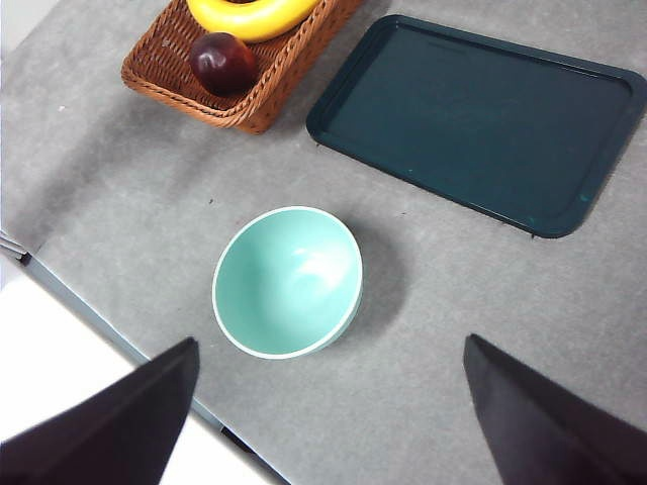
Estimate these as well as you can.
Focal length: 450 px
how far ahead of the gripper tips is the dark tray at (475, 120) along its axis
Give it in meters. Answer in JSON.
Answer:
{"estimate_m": 0.312}
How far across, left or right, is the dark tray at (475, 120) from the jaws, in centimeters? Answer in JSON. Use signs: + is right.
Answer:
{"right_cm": 12.7}
